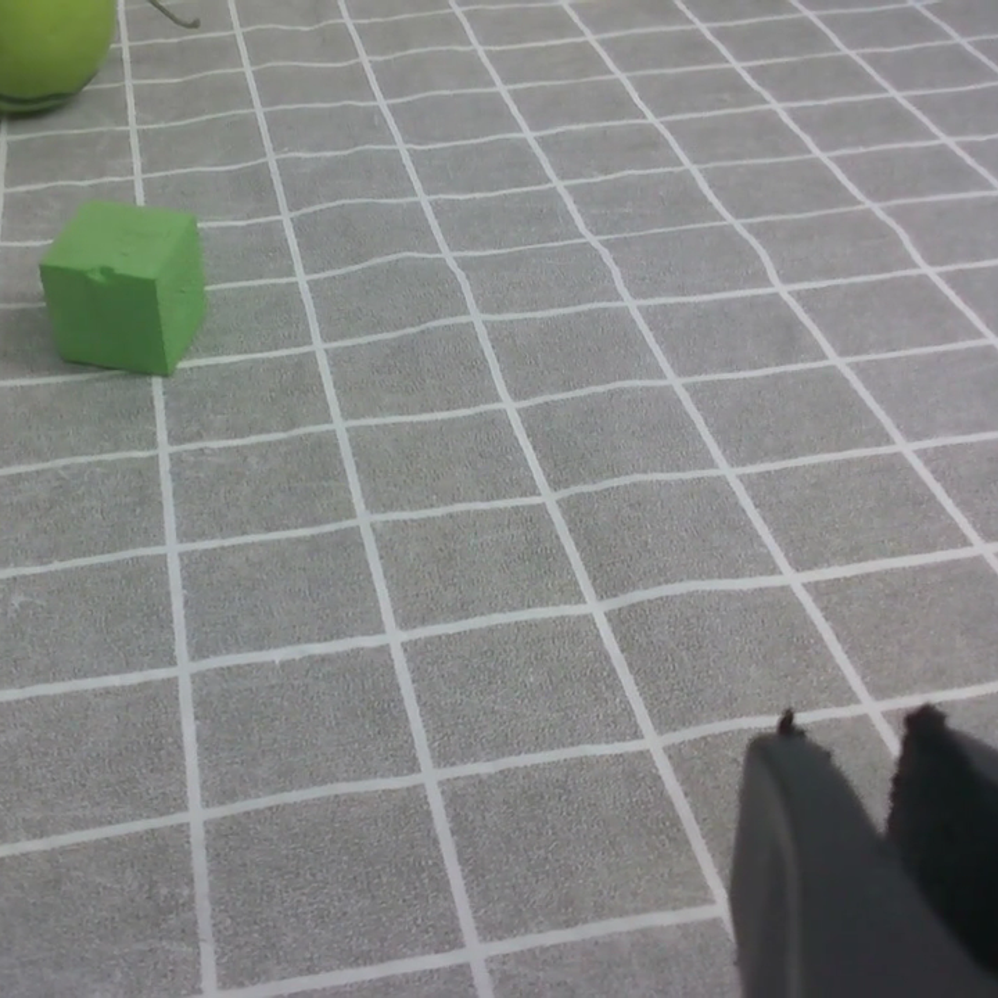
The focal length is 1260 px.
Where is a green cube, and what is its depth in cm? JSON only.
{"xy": [121, 268], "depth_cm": 34.0}
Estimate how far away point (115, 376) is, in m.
0.364
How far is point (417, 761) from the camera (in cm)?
26.4
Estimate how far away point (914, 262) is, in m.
0.390
